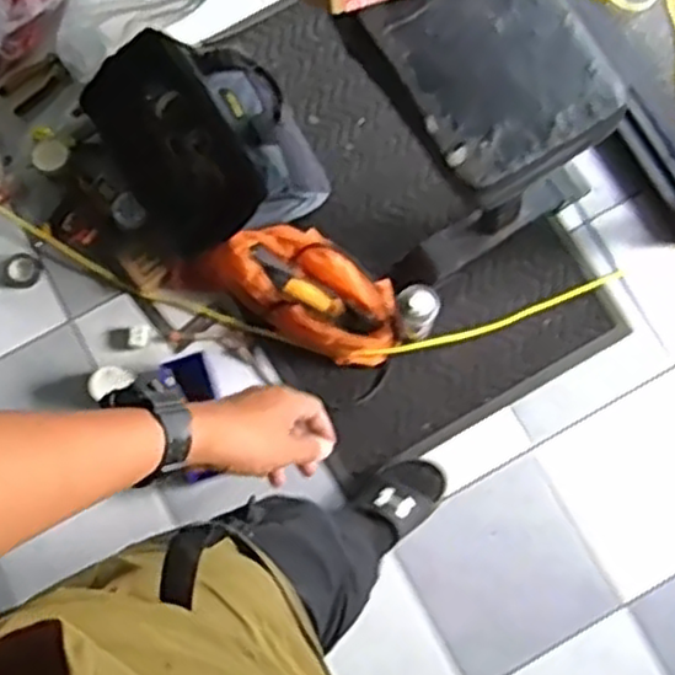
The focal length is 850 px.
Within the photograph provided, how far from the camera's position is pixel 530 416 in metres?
1.494

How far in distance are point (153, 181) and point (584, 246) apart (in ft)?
2.578

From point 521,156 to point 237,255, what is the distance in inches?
20.66

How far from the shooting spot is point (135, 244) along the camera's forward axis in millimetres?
1529

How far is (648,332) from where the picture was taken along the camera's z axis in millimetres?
1506

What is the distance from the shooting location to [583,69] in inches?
44.53

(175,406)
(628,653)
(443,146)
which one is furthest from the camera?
(628,653)

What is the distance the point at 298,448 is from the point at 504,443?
0.880 meters

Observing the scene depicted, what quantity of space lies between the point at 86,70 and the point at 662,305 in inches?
43.59

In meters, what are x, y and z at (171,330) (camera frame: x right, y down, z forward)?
(-0.298, -0.013, 1.537)

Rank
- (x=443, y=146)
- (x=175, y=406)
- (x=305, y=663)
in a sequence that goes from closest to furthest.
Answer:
(x=175, y=406) < (x=305, y=663) < (x=443, y=146)

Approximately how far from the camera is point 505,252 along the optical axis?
5.032 feet

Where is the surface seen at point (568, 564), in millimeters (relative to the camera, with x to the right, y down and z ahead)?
(395, 389, 1461)

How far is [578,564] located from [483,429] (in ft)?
0.915

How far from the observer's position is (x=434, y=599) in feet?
4.759

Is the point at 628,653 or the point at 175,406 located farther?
the point at 628,653

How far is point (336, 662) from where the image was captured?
1.412 metres

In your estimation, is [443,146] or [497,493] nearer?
[443,146]

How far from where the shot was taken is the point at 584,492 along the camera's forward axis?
4.849ft

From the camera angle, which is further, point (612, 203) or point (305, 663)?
point (612, 203)

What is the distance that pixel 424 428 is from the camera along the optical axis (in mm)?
1485

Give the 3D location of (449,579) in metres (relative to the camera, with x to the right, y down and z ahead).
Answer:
(0.191, 0.413, 1.457)

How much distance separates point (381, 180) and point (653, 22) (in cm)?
74.8
